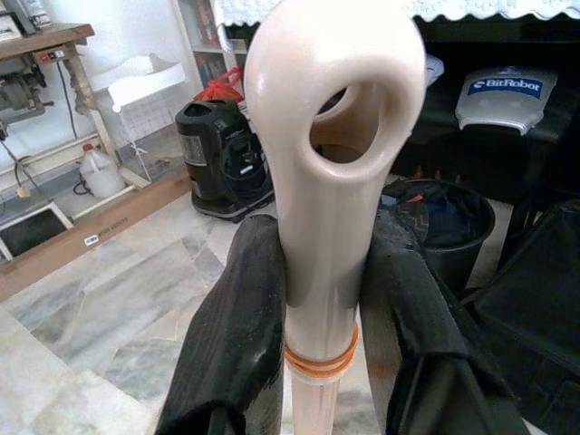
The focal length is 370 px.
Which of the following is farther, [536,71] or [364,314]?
[536,71]

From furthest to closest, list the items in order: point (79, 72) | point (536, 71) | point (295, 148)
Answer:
point (79, 72)
point (536, 71)
point (295, 148)

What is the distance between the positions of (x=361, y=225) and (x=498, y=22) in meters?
0.879

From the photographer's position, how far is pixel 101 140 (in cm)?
162.8

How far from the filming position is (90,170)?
157.2 centimetres

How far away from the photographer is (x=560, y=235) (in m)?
0.812

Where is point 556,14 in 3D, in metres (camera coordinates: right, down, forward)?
(0.487, -0.378, 0.681)

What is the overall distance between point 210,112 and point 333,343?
1249 mm

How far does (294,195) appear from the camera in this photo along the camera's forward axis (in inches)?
2.78

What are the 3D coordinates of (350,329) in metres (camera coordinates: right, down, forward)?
(0.016, 0.031, 0.102)

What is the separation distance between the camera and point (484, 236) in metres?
0.806

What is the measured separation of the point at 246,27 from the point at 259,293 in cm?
126.8

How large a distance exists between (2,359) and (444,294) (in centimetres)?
136.2

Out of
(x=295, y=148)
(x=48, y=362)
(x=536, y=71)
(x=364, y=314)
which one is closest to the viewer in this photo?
(x=295, y=148)

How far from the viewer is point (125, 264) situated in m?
1.290

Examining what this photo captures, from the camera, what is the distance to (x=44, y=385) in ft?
3.163

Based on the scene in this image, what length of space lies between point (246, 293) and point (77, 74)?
1.689 metres

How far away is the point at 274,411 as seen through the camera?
60mm

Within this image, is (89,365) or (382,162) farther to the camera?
(89,365)

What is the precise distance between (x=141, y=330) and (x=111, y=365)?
0.379 feet

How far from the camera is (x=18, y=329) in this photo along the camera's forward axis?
1.130m

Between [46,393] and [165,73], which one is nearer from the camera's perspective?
[46,393]

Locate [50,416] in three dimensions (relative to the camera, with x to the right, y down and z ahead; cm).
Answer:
(-59.4, 48.5, 89.7)
